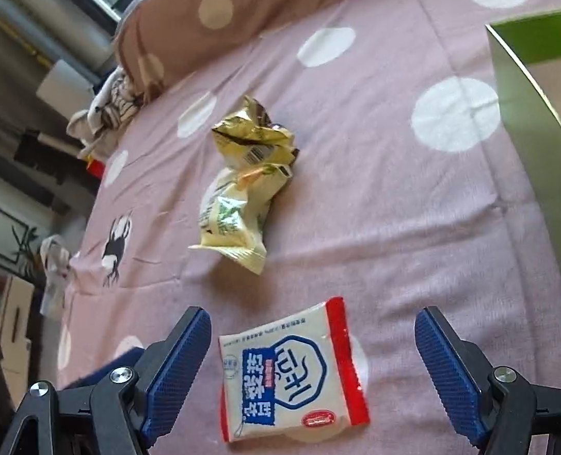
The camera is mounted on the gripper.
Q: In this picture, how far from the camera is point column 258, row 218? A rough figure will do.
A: around 234 mm
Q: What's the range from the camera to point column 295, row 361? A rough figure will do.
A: around 172 mm
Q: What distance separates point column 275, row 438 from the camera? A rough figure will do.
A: around 158 mm
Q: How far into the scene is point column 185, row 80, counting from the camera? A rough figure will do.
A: around 521 mm
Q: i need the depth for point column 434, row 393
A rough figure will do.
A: around 124 mm
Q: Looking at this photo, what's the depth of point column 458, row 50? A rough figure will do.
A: around 205 mm
